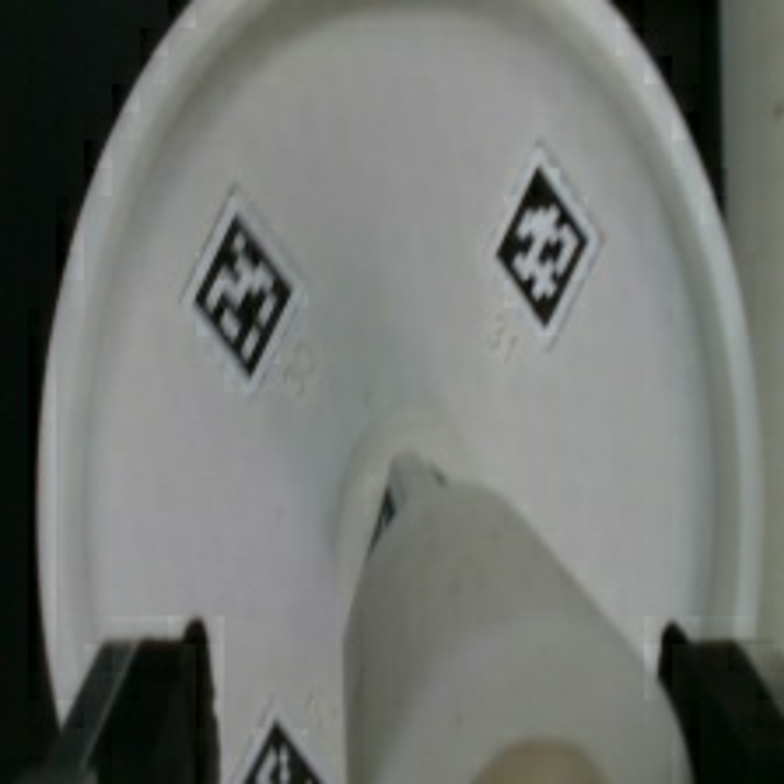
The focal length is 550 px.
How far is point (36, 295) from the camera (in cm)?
16.1
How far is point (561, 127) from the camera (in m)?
0.162
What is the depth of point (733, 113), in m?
0.165
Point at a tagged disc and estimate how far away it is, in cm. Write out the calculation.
Pixel: (386, 281)
Edge pixels: (47, 392), (750, 392)
Apparent size = 750 − 47 = 703 px
Real size ≈ 19.5 cm
Distance = focal length × real size / apparent size = 550 × 19.5 / 703 = 15.3 cm
